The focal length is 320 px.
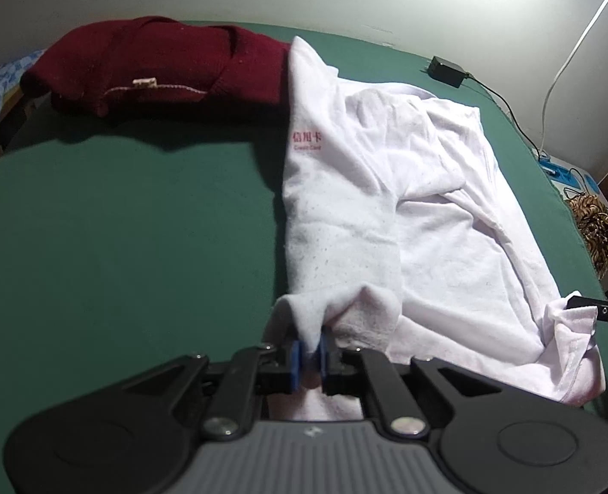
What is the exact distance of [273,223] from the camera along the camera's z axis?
0.796 ft

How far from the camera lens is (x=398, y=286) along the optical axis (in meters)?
0.21

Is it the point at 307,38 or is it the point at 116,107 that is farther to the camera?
the point at 307,38

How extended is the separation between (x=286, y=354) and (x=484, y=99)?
2.177 ft

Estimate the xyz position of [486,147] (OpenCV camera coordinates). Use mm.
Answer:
(235, -131, 353)

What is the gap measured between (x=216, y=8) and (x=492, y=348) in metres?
0.68

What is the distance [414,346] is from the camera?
7.94 inches

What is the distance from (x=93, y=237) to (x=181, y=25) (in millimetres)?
244

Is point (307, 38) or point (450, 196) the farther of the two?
point (307, 38)

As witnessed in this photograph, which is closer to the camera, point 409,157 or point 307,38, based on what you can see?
point 409,157

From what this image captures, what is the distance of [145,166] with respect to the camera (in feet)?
0.81

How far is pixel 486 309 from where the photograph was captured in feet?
0.76

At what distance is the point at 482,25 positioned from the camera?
51.2 cm

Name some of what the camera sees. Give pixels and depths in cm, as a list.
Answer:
- white shirt (392, 210): 24.9 cm
- green table cover (113, 226): 21.0 cm
- maroon garment (157, 68): 23.7 cm

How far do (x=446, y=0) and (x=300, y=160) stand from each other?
58.9cm

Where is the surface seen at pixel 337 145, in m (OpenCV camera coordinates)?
(0.027, -0.083, 0.251)

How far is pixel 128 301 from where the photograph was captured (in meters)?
0.18

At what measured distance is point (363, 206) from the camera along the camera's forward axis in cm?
24.7
